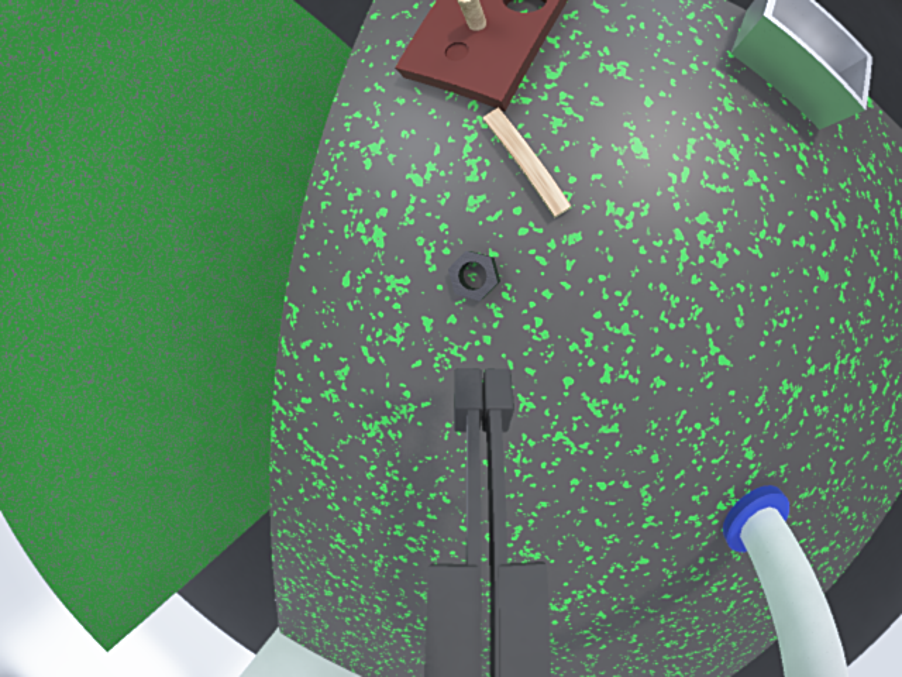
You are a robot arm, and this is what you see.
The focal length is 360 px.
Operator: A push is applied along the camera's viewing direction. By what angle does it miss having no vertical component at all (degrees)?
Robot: 70
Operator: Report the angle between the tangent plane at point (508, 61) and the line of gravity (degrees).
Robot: 90
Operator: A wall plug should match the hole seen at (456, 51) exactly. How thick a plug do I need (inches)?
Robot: 0.9
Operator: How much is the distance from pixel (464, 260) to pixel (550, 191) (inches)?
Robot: 3.7
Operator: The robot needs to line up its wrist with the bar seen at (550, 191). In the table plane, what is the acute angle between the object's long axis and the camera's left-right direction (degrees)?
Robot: 56
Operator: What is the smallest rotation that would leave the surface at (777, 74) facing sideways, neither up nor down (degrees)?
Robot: 0
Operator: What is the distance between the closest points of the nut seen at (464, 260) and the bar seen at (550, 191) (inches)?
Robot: 2.5
